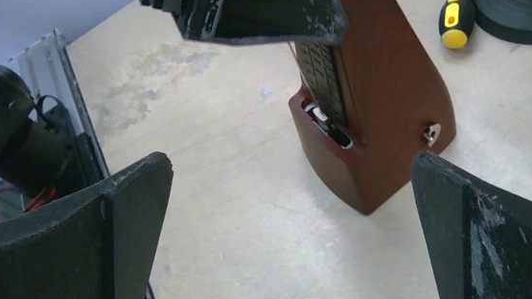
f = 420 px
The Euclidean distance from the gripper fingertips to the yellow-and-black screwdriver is 0.273 m.
